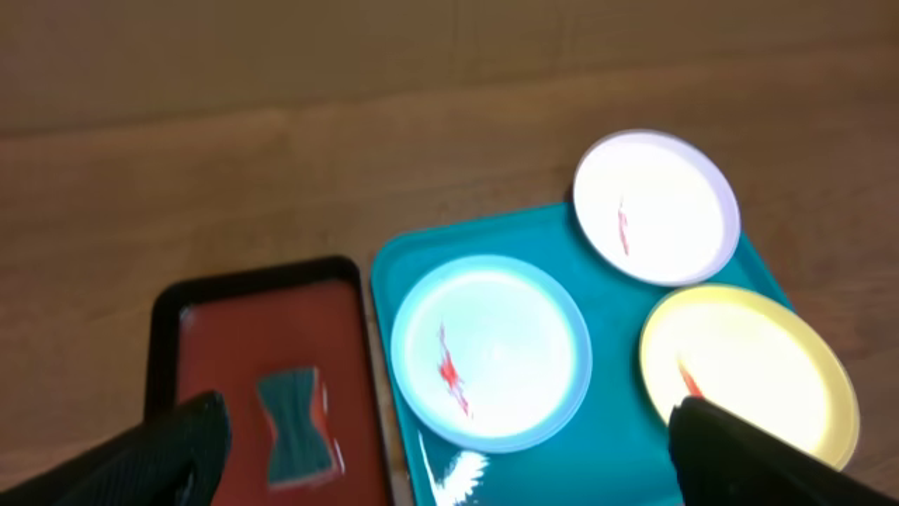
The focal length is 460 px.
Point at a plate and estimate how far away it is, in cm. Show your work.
Location: (492, 359)
Edges: (391, 354), (590, 354)
Span in pixels = 590 - 391 = 199 px
Physical span ≈ 18.7 cm
Distance = focal length · physical span / span in pixels = 460 · 18.7 / 199 = 43.2 cm
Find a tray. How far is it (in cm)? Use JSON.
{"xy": [600, 464], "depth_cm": 40.0}
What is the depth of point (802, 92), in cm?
65.9
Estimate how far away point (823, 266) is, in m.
0.515
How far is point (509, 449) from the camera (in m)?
0.390
